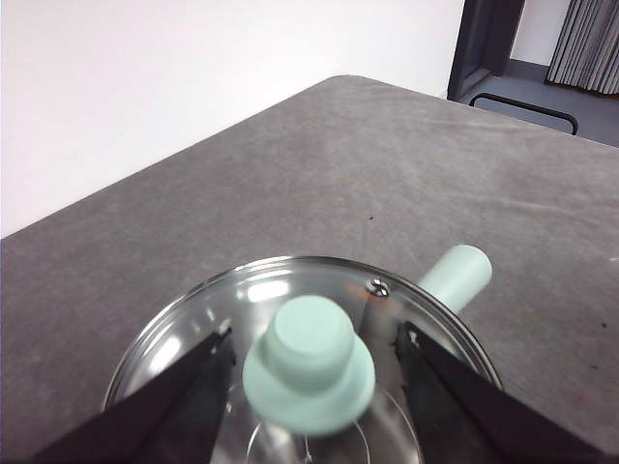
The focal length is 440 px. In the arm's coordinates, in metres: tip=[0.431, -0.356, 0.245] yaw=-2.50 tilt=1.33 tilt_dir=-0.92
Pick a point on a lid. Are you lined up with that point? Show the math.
Lid: at (308, 362)
Spot straight below the gripper: (324, 432)
Offset right in the image ≈ -0.005 m
Offset up in the image ≈ 0.012 m
Image right, in the arm's axes = (cos(yaw), sin(yaw)) = (cos(-2.50), sin(-2.50)) = (-0.801, -0.598)
Image up, in the arm's axes = (-sin(yaw), cos(yaw)) = (0.598, -0.801)
Move = offset right × image right + offset up × image up = -0.005 × (-0.801, -0.598) + 0.012 × (0.598, -0.801) = (0.011, -0.007) m
Target = tip + move = (0.431, -0.356) + (0.011, -0.007) = (0.442, -0.363) m
Length of the move = √(0.011² + (-0.007)²) = 0.013 m
Lined up (within 0.02 m)? 0.013 < 0.02, so yes
